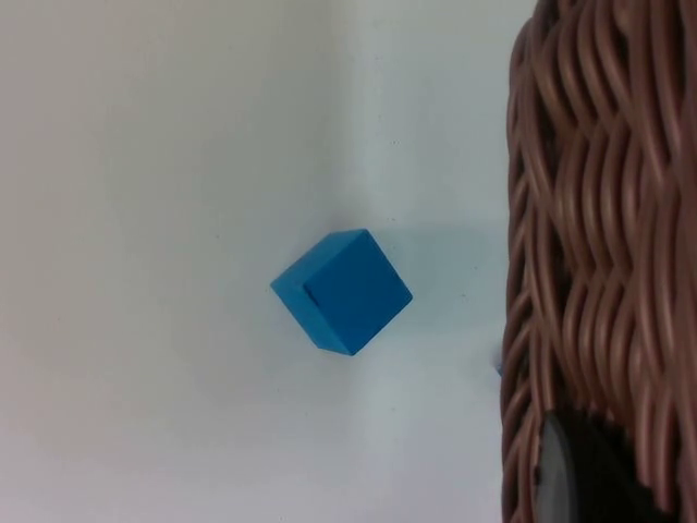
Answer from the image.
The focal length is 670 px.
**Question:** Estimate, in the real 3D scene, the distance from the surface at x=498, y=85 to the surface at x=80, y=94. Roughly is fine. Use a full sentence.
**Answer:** A string stretched from the surface at x=498, y=85 to the surface at x=80, y=94 would measure 27 cm.

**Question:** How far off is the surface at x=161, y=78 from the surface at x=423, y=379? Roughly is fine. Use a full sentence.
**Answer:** distance from the surface at x=423, y=379 to the surface at x=161, y=78 is roughly 24 cm

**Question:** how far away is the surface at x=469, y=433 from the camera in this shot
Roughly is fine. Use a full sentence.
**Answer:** From where the picture was taken, the surface at x=469, y=433 is about 45 cm away.

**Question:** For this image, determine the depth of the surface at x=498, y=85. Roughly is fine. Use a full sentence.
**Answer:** The picture puts the surface at x=498, y=85 at a depth of 46 cm.

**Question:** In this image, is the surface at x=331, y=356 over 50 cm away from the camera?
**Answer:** No

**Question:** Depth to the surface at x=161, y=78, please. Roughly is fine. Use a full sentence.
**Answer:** The surface at x=161, y=78 has a depth from the camera of 36 cm.

